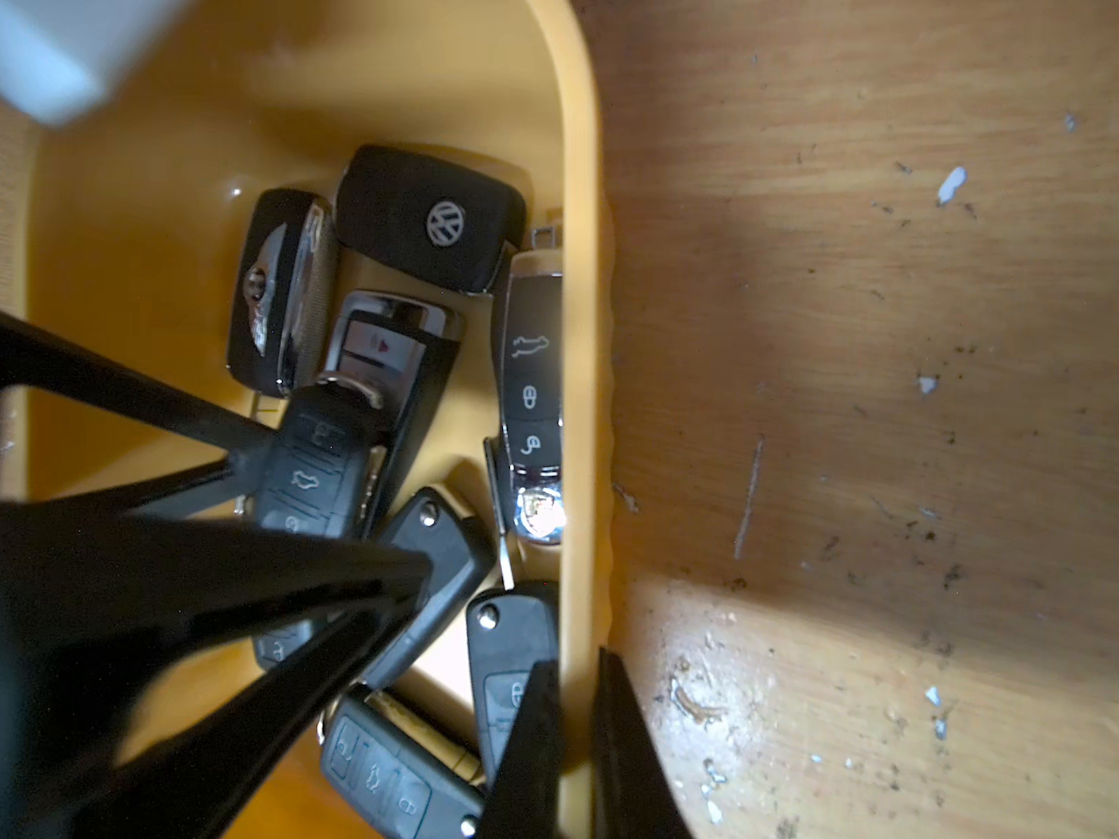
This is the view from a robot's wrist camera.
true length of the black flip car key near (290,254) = 6.2 centimeters
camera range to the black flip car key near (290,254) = 14.9 centimeters
